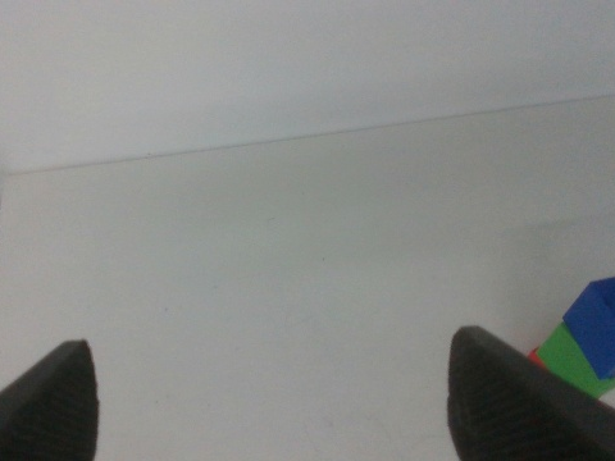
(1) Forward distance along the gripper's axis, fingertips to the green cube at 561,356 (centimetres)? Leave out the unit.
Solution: 26.6
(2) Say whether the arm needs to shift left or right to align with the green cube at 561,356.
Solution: right
